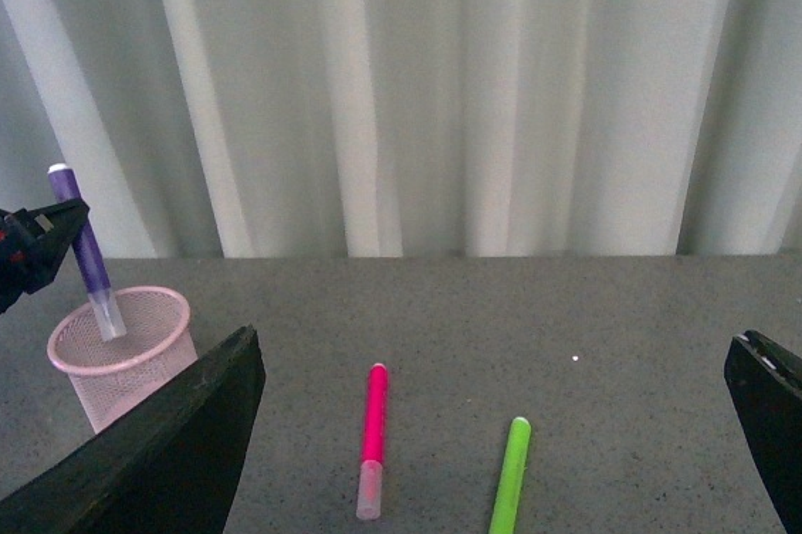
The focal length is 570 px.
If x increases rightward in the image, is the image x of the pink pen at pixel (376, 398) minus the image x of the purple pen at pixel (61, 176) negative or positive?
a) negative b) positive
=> b) positive
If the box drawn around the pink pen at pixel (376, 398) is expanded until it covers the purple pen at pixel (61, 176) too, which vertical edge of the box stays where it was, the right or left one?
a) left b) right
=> b) right
